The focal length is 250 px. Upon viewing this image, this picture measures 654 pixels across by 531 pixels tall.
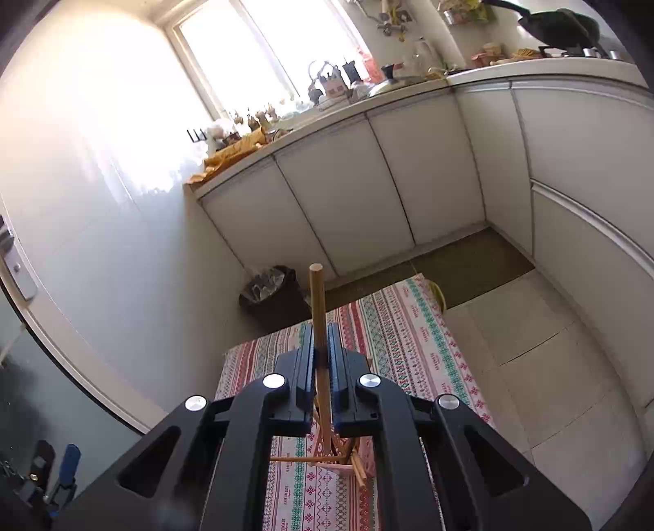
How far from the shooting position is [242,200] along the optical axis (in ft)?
3.359

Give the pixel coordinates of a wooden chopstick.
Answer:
(316, 294)

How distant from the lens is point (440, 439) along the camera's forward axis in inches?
2.16

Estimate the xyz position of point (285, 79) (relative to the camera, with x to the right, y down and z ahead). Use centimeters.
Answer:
(-23.8, -122.1, 125.7)

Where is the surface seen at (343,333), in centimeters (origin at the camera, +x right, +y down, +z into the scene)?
(5.1, 15.4, 59.6)

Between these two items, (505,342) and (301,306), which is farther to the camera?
(301,306)

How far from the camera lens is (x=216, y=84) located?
125.3 cm

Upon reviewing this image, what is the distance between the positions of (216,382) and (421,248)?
1056mm

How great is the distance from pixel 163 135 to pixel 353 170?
886mm

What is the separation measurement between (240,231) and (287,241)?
22.8cm

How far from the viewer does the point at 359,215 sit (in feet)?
3.474

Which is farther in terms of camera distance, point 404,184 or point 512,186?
point 404,184

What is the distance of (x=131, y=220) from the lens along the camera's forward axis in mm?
630

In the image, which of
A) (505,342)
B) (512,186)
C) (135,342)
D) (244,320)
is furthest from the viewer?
(244,320)

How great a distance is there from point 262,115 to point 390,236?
1.067m

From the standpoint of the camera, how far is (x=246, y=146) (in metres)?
0.992

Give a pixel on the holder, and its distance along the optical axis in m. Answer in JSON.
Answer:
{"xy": [341, 461], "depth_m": 0.277}

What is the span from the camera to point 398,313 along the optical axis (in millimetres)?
567

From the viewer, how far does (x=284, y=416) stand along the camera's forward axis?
67mm
